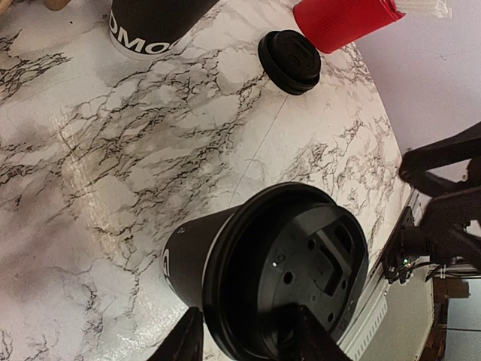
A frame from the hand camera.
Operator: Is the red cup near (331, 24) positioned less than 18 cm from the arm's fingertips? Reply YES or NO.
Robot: NO
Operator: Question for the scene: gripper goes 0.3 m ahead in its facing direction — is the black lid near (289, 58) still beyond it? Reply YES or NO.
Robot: NO
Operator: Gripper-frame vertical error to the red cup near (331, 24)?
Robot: The up/down move of the end effector in its own frame that lines it up with the red cup near (331, 24) is 0.176 m up.
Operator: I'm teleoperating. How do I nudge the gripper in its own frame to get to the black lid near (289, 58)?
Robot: The gripper should go 0.050 m right, 0.110 m up and 0.241 m forward.
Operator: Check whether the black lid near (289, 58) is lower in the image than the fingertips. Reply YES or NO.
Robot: NO.
